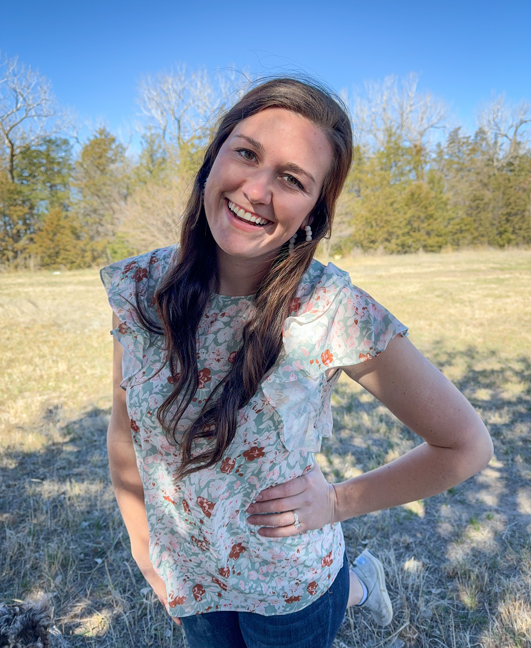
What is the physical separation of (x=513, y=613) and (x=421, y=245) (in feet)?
84.8

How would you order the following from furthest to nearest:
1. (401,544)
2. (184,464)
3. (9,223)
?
(9,223)
(401,544)
(184,464)

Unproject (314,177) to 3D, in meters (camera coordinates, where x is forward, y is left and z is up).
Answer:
(1.22, -0.14, 0.41)

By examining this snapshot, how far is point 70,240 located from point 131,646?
2330cm

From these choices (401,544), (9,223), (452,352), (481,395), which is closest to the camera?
(401,544)

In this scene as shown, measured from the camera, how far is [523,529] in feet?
9.80

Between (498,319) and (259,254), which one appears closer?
(259,254)

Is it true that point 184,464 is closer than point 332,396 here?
Yes

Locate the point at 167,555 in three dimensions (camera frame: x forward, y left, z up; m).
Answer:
(1.37, 0.31, -0.72)

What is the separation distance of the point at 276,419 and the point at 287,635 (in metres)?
0.66

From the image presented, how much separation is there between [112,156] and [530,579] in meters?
27.4

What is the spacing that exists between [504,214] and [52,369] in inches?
1024

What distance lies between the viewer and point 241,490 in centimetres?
123

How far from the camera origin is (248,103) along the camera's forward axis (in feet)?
4.15

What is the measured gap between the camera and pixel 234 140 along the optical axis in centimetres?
123

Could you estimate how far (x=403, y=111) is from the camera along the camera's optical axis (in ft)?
96.3

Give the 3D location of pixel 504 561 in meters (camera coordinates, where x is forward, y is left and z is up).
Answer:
(2.68, -1.46, -1.45)

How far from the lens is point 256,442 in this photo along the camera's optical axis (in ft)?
3.88

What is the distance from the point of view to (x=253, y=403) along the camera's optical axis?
3.91 ft

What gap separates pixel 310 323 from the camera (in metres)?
1.21

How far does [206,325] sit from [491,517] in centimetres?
288

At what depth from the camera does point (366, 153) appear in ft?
87.4
